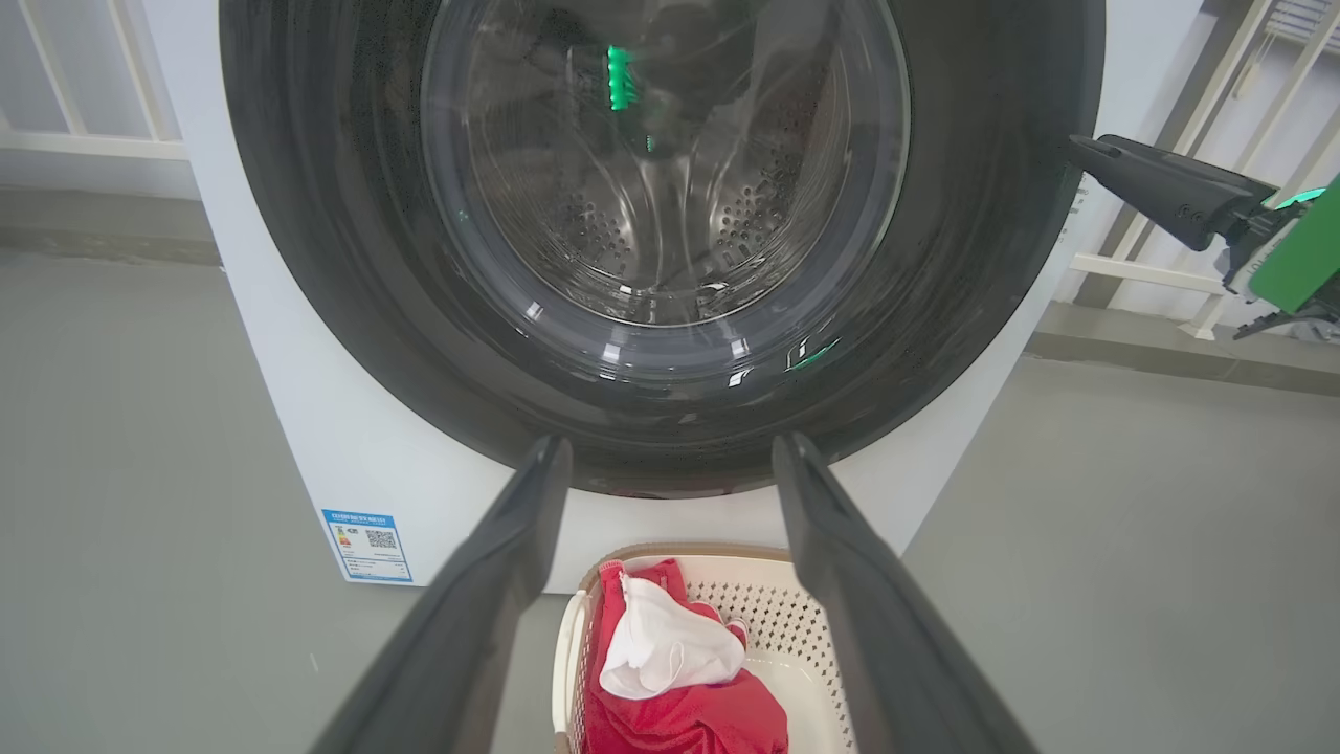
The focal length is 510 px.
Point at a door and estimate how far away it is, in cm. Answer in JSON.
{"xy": [315, 263], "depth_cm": 31.6}
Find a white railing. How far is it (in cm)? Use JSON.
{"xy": [1152, 274], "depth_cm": 138.1}
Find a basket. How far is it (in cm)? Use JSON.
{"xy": [796, 618], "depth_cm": 55.2}
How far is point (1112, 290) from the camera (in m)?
1.554
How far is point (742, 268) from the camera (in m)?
0.400
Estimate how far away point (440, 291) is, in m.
0.350
